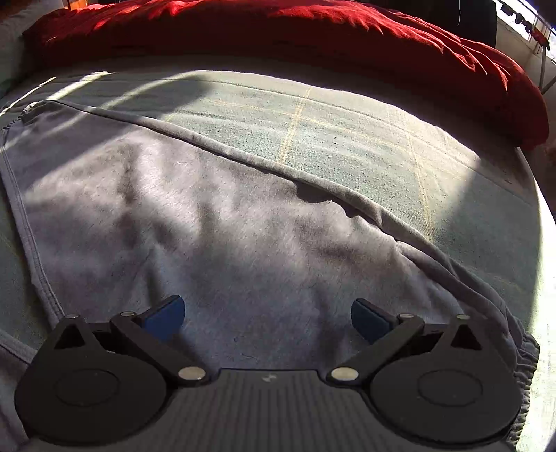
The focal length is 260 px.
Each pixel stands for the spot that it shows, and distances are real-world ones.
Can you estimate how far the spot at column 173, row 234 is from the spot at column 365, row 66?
48.5 centimeters.
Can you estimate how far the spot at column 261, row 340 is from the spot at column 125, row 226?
13.6 centimeters.
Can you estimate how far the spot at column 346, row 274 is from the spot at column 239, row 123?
21.3 centimeters.
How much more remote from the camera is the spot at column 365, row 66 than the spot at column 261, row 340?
26.4 centimeters.
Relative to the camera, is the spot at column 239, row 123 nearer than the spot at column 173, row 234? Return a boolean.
False
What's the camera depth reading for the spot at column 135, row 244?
17.3 centimeters.
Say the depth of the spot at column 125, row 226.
18.5 centimeters.
